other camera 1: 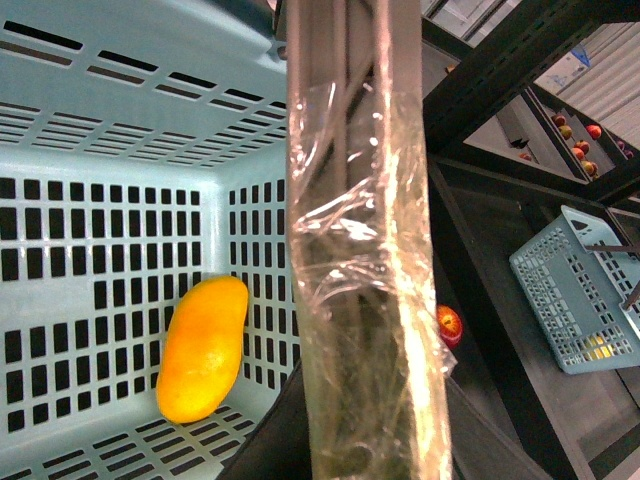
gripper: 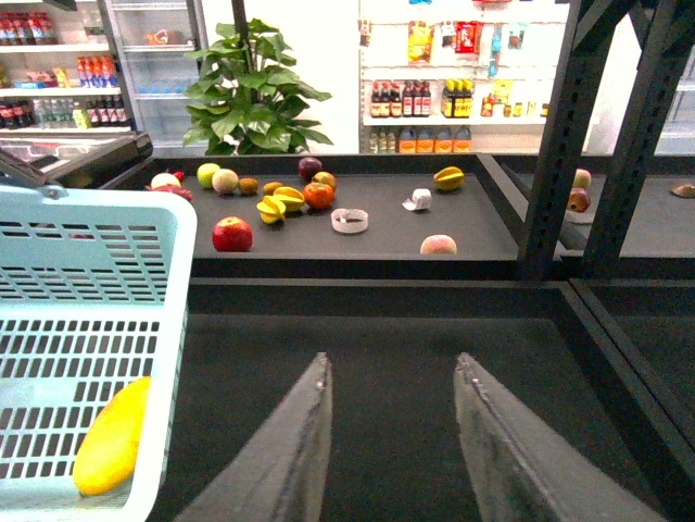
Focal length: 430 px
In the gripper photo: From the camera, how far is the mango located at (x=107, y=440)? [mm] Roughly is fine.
Looks like 414 millimeters.
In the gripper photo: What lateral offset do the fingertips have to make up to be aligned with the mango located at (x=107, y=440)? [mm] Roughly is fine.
241 millimeters left, more or less.
